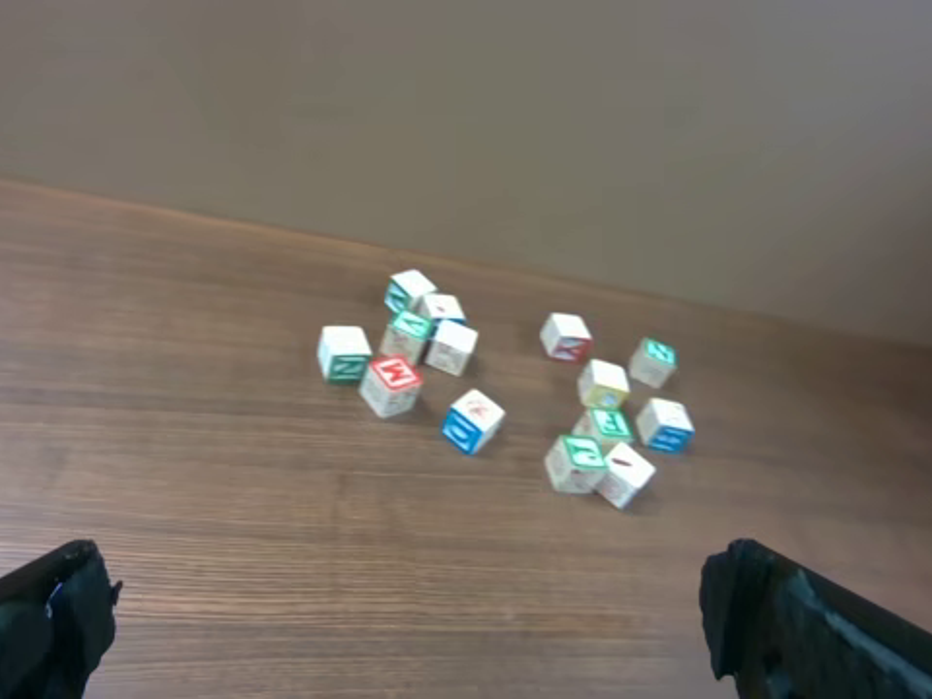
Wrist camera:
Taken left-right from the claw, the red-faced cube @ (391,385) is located 19 mm to the left.
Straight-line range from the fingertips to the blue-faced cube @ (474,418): 351 mm.
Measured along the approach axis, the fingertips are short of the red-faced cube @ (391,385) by 317 mm.
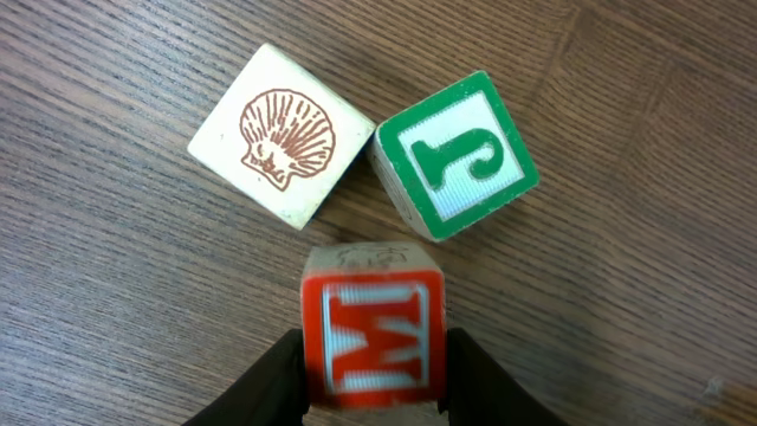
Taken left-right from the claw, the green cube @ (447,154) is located 16 mm to the right.
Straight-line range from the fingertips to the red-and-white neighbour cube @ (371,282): 26 mm.
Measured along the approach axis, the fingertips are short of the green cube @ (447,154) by 13 mm.
